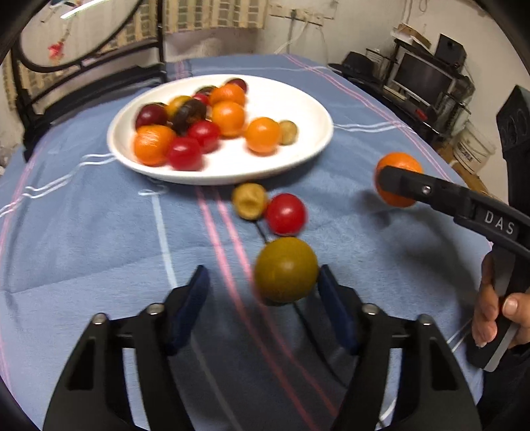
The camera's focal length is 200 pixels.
> From the camera's point of view, which is nearer: the white plate located at (231,165) or the tomato located at (286,214)?
tomato
> Determine the physical width of the tomato located at (286,214). Give it in meters. Digits only.
0.028
> How far into the scene is the blue cloth located at (92,237), counting from the camera? Give it in meters. Digits only.
0.128
